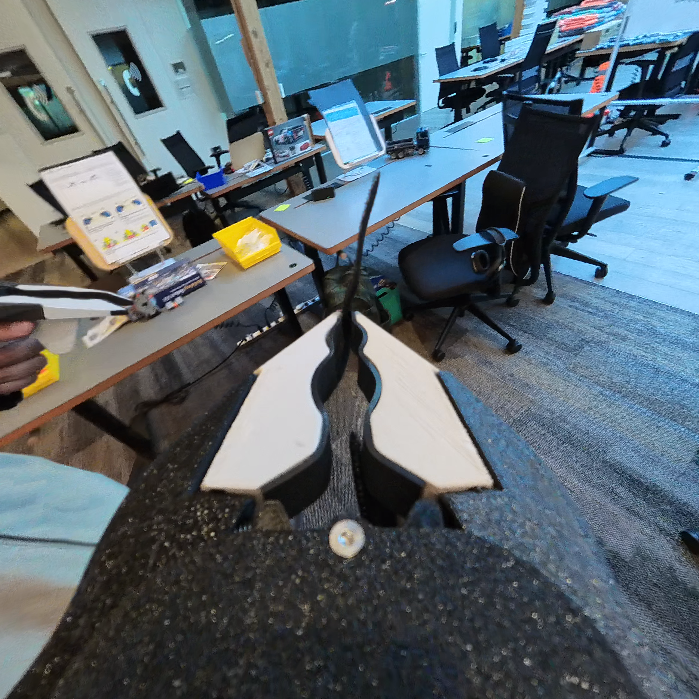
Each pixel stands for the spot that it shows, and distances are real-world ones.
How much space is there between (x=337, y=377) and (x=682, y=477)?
165.4cm

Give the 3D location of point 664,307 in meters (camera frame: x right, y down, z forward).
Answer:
(1.736, -0.232, 1.653)

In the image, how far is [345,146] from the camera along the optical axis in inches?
69.67

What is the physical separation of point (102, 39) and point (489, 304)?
18.464 feet

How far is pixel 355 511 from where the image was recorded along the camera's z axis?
126.4 centimetres

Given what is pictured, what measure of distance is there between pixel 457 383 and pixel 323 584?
63mm

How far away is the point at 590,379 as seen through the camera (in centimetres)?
145.3

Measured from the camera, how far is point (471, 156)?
176.0 centimetres

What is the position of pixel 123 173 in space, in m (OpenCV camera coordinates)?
(-1.010, -0.786, 1.341)

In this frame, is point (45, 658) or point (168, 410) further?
point (168, 410)

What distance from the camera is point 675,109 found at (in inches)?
145.25

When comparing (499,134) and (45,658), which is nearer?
(45,658)

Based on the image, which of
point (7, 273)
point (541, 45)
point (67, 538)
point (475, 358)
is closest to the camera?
point (67, 538)

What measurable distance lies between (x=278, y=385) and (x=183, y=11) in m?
6.404

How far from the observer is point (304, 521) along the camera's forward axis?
1277mm

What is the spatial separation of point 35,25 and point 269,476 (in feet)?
19.860

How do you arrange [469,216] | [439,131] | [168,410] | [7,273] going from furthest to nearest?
[7,273] > [469,216] > [439,131] > [168,410]

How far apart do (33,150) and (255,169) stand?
3.435m

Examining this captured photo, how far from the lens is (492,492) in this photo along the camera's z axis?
6.3 cm

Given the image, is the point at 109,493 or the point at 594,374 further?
the point at 594,374

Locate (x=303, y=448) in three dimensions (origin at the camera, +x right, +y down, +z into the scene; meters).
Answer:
(-0.011, 0.024, 0.072)

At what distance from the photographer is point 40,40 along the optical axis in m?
3.415

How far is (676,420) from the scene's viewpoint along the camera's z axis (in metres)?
1.251
